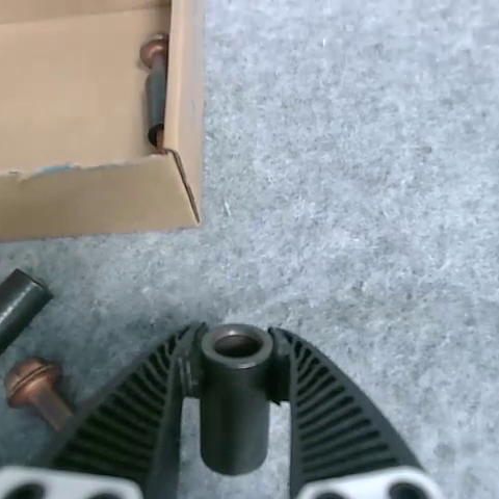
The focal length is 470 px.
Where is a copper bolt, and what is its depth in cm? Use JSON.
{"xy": [30, 382], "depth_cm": 16.7}
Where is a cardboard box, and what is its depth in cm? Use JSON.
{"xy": [34, 150], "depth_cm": 23.3}
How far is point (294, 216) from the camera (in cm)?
20.4
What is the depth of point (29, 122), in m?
0.243
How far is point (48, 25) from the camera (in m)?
0.278
